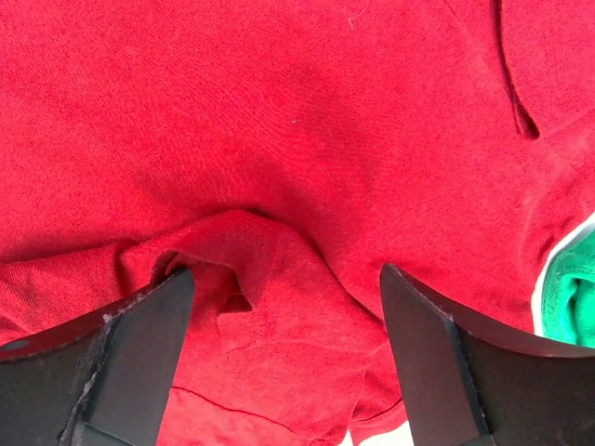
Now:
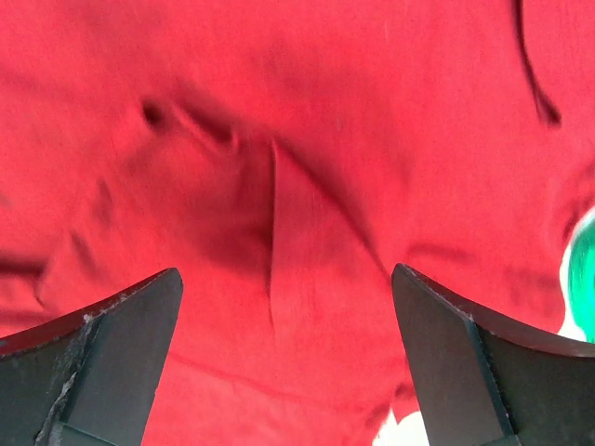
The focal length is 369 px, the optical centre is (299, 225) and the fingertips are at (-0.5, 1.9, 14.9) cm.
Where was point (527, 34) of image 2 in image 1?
[506, 38]
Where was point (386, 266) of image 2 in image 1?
[345, 282]
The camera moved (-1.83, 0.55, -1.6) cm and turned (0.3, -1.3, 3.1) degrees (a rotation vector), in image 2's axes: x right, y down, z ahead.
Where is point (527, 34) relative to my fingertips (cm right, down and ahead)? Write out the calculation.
Same point in image 1: (506, 38)
Lens distortion: small
Without the rotation = (506, 38) rotated by (-0.3, 1.3, -3.1) degrees = (506, 27)
Parallax in x = 506 - 527 = -21 px
Pixels from centre = 506 - 299 = 207 px
Depth = (focal length · move right - pixels from centre · move ahead) / parallax = (369 · (-1.83) - 207 · (-1.6)) / (-21) = (-675.27 - (-331.2)) / (-21) = -344.07 / (-21) = 16.4 cm
Right of the camera ≈ 10.3 cm
Down from the camera ≈ -8.6 cm
Offset = (right, down, depth) - fingertips = (10.3, -8.6, 16.4) - (-0.5, 1.9, 14.9) = (10.8, -10.5, 1.5) cm
Would closing now pinch that exact spot? no
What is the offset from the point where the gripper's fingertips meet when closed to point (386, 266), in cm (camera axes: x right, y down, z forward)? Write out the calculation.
Same point in image 1: (345, 282)
Lens distortion: small
Without the rotation = (345, 282) rotated by (-0.3, 1.3, -3.1) degrees = (357, 281)
Parallax in x = 357 - 386 = -29 px
Pixels from centre = 357 - 299 = 58 px
Depth = (focal length · move right - pixels from centre · move ahead) / parallax = (369 · (-1.83) - 58 · (-1.6)) / (-29) = (-675.27 - (-92.8)) / (-29) = -582.47 / (-29) = 20.1 cm
Right of the camera = (x - centre x) · depth / focal length = (386 - 299) · 20.1 / 369 = 4.7 cm
Down from the camera = (y - centre y) · depth / focal length = (266 - 225) · 20.1 / 369 = 2.2 cm
Offset = (right, down, depth) - fingertips = (4.7, 2.2, 20.1) - (-0.5, 1.9, 14.9) = (5.2, 0.3, 5.2) cm
Would closing now pinch that exact spot? no
